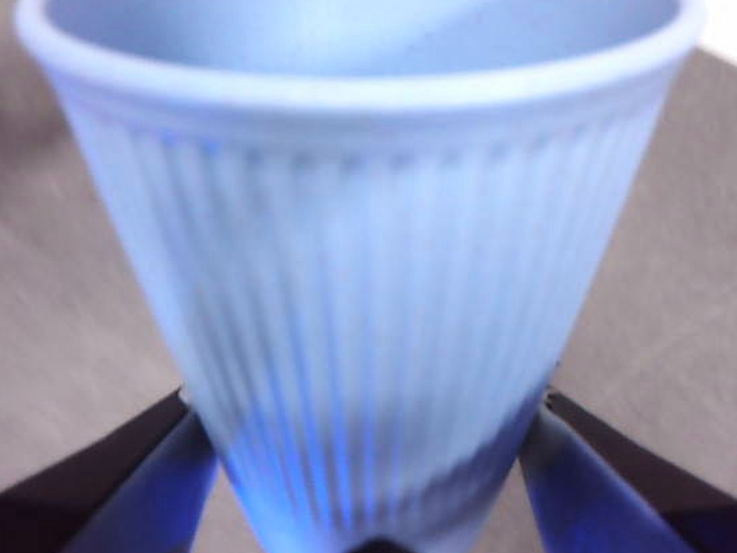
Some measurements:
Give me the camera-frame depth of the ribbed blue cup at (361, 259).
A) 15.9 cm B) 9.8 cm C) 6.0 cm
C) 6.0 cm

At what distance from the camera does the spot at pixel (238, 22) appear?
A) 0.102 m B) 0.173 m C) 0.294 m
A) 0.102 m

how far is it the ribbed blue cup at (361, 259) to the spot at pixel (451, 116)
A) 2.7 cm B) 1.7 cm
B) 1.7 cm

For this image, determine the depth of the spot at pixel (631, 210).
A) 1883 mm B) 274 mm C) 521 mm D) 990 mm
C) 521 mm

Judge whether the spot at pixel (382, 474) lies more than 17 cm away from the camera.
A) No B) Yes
A) No

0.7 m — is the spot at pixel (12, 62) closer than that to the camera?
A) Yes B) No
A) Yes

